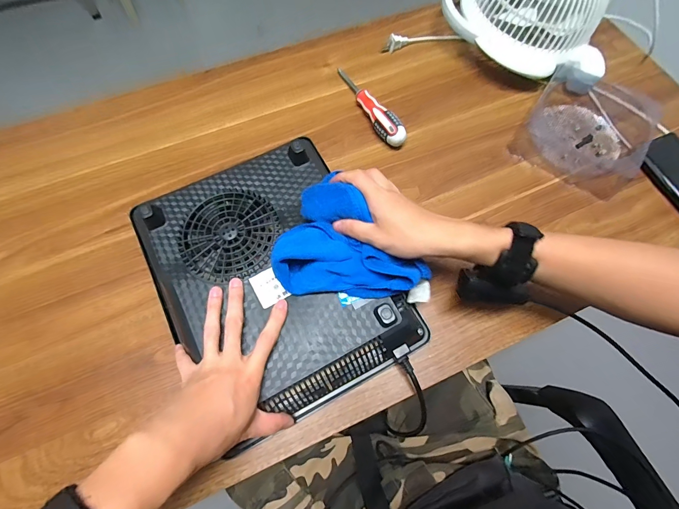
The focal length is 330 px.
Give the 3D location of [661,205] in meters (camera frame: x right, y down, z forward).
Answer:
(0.476, -0.072, 0.493)

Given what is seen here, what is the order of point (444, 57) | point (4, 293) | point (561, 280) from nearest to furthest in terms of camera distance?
point (561, 280) < point (4, 293) < point (444, 57)

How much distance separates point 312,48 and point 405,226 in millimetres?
454

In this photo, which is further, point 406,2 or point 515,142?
point 406,2

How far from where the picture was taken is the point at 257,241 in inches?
16.10

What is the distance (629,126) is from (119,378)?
0.840m

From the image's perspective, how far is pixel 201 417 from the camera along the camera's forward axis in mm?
275

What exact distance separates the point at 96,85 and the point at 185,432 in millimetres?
2533

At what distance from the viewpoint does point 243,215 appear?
1.373ft

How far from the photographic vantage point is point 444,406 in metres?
0.519

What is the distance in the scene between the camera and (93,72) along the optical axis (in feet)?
6.646

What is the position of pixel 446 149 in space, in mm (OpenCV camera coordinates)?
(167, -165, 522)

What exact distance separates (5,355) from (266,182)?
370mm

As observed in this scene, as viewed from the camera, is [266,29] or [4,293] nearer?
[4,293]

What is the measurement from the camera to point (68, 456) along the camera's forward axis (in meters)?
0.369

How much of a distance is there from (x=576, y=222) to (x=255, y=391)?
48.5 centimetres

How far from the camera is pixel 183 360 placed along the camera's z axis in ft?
1.186

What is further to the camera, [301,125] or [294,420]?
[301,125]

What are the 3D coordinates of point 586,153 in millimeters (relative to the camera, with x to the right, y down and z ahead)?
(390, -160, 527)

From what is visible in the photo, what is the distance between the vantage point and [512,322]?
42.5 centimetres

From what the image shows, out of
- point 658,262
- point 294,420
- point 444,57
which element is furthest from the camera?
point 444,57

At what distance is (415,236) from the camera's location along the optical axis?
338 millimetres

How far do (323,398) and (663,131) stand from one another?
675mm
